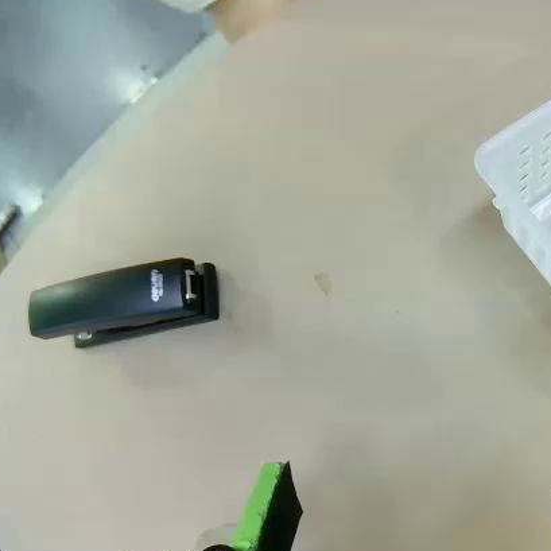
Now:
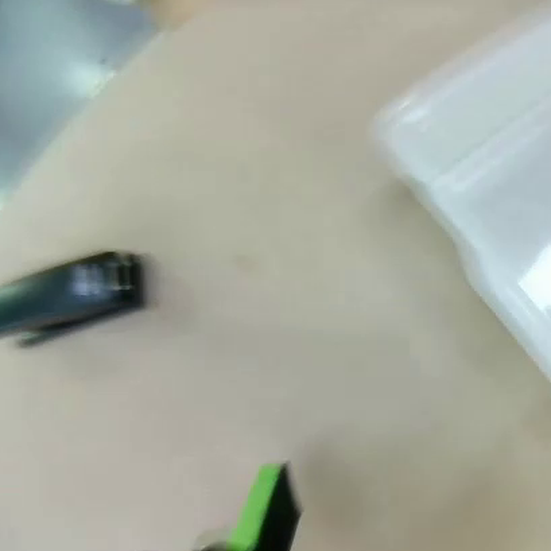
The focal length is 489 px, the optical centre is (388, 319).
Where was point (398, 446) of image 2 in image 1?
[469, 476]
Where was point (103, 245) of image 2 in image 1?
[169, 253]
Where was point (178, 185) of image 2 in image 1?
[257, 196]
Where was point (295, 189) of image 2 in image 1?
[380, 211]
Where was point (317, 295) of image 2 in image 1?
[398, 320]
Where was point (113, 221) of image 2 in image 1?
[186, 227]
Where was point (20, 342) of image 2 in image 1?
[78, 344]
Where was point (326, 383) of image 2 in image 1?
[402, 408]
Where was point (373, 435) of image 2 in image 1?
[445, 464]
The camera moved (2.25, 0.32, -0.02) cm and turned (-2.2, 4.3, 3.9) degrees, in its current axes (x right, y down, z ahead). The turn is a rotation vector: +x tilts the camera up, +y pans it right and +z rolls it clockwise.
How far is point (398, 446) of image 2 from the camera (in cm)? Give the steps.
Same point in image 1: (469, 476)
Lens distortion: too large to triangulate
Estimated depth ≈ 23.9 cm
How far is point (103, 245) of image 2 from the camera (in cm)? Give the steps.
Same point in image 1: (169, 253)
Lens distortion: too large to triangulate
Estimated depth ≈ 27.2 cm
